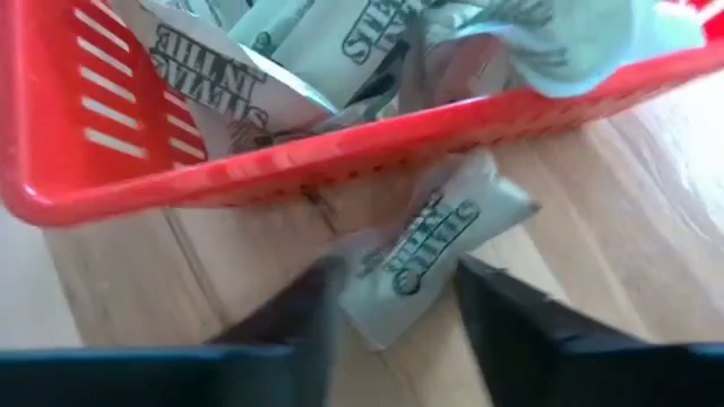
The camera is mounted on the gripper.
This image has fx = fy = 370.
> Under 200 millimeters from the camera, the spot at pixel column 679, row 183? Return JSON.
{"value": true}
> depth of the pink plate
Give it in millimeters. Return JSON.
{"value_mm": null}
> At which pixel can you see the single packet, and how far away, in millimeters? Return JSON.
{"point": [436, 245], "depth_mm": 88}
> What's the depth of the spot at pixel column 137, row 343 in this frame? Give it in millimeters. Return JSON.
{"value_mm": 97}
